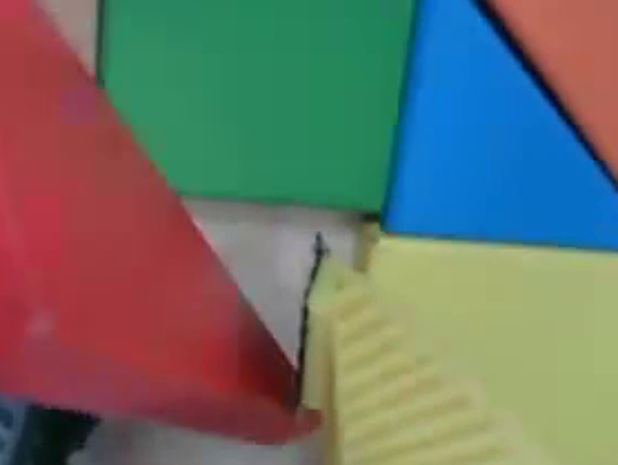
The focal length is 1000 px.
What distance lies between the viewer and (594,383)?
0.448ft

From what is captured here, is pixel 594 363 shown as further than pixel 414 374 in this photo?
Yes

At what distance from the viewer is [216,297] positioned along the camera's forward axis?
115mm

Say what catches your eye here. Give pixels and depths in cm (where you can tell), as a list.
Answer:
- red triangle (12, 170)
- green square (256, 45): 11.3 cm
- small blue triangle (490, 147): 12.0 cm
- yellow triangle (614, 334): 13.3 cm

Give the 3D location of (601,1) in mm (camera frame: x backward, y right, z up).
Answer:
(-114, 32, 25)

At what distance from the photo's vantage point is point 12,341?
0.216 feet

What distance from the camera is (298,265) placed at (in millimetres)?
132

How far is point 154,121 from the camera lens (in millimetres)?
115

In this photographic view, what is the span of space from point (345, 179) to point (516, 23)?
26 mm

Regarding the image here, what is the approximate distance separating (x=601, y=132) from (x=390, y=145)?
0.078ft

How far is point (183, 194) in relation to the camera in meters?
0.120

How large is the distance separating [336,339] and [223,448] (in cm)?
3.6

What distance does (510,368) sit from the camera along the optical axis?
13.5 cm

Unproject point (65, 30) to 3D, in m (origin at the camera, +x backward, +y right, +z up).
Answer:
(-0.111, -0.028, 0.023)

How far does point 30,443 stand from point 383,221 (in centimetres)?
5.0

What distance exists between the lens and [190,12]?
4.34 inches
